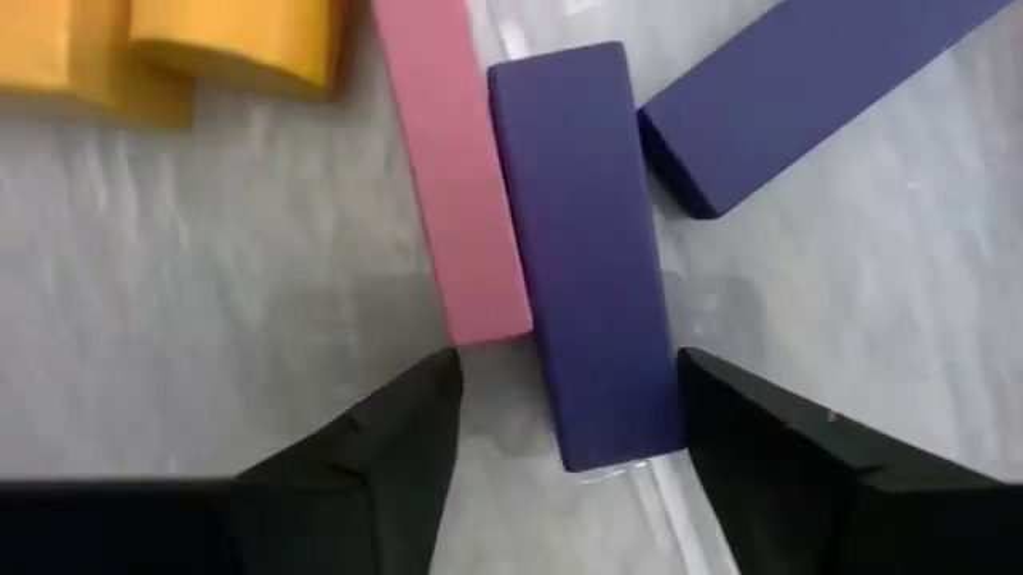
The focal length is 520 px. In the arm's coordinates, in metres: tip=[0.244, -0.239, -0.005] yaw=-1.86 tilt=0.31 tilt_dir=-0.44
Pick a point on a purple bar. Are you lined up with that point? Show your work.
Purple bar: pixel (577, 240)
Spot straight below the gripper: (561, 375)
Gap right in the picture ≈ 0.000 m
Gap up in the picture ≈ 0.028 m
Picture right, in the arm's axes = (cos(yaw), sin(yaw)) = (cos(-1.86), sin(-1.86)) = (-0.285, -0.958)
Picture up, in the arm's axes = (-sin(yaw), cos(yaw)) = (0.958, -0.285)
Move = gap right × picture right + gap up × picture up = 0.000 × (-0.285, -0.958) + 0.028 × (0.958, -0.285) = (0.027, -0.008) m
Goal = tip + move = (0.244, -0.239) + (0.027, -0.008) = (0.271, -0.247) m
Length of the move = √(0.027² + (-0.008)²) = 0.028 m
Lined up (within 0.02 m)? 0.028 ≥ 0.02, so no
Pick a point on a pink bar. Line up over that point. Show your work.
Pink bar: pixel (456, 176)
Spot straight below the gripper: (561, 375)
Gap right in the picture ≈ -0.021 m
Gap up in the picture ≈ 0.038 m
Picture right, in the arm's axes = (cos(yaw), sin(yaw)) = (cos(-1.86), sin(-1.86)) = (-0.285, -0.958)
Picture up, in the arm's axes = (-sin(yaw), cos(yaw)) = (0.958, -0.285)
Move = gap right × picture right + gap up × picture up = -0.021 × (-0.285, -0.958) + 0.038 × (0.958, -0.285) = (0.042, 0.009) m
Goal = tip + move = (0.244, -0.239) + (0.042, 0.009) = (0.286, -0.230) m
Length of the move = √(0.042² + 0.009²) = 0.043 m
Lined up before the move (within 0.02 m)? 0.043 ≥ 0.02, so no
